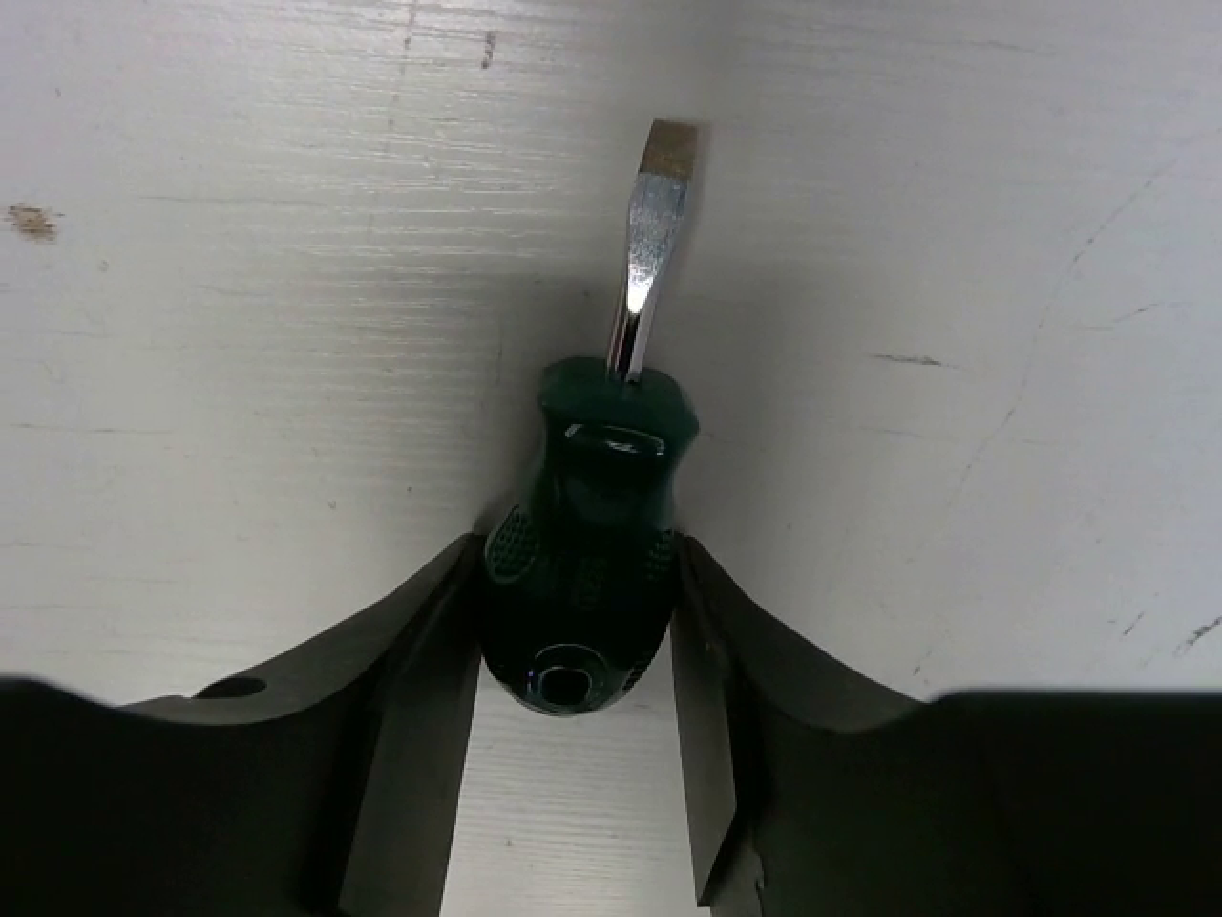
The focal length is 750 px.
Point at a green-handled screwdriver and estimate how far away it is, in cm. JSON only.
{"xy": [579, 583], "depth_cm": 12.1}
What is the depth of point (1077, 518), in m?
0.14
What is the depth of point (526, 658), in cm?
12.7
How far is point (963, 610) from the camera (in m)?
0.16
